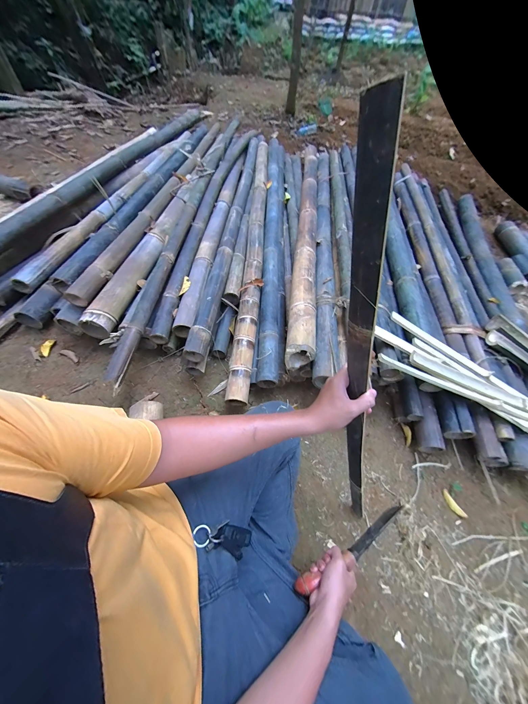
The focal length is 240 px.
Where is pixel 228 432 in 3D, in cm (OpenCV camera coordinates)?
(-5.6, 12.7, 38.3)

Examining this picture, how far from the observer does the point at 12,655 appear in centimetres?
13.2

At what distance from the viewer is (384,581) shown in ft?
2.174

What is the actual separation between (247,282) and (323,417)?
78.6cm

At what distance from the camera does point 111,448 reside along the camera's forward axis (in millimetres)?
269

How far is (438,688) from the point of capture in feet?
1.840

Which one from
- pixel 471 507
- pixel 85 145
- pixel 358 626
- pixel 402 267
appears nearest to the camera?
pixel 358 626

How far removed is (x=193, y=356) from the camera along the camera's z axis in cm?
80.0

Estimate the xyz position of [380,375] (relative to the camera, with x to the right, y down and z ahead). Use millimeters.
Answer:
(399, 79, 831)

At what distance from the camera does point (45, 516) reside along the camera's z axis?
178mm

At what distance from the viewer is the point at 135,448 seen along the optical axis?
0.972ft

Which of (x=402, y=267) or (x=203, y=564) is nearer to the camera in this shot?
(x=203, y=564)

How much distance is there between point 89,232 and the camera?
3.736ft

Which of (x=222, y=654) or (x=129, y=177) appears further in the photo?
(x=129, y=177)

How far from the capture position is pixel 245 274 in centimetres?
107.7

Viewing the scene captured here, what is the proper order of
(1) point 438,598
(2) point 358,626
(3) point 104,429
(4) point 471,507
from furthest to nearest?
(4) point 471,507
(1) point 438,598
(2) point 358,626
(3) point 104,429

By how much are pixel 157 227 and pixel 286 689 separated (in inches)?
57.17

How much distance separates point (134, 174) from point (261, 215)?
965mm

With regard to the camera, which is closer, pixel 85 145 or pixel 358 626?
pixel 358 626

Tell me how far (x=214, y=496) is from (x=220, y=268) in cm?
82.8

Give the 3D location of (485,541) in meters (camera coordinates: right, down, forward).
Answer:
(0.704, 0.603, 0.773)

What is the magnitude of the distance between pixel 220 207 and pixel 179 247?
482 millimetres

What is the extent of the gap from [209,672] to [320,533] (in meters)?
0.431
